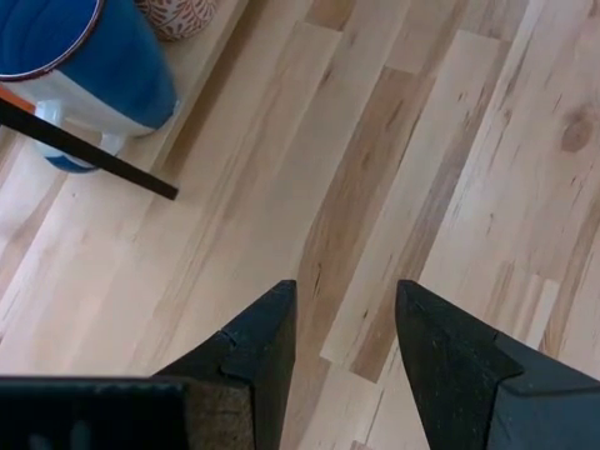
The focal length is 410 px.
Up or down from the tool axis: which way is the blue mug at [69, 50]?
Up.
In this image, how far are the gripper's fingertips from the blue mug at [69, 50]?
19.0 cm.
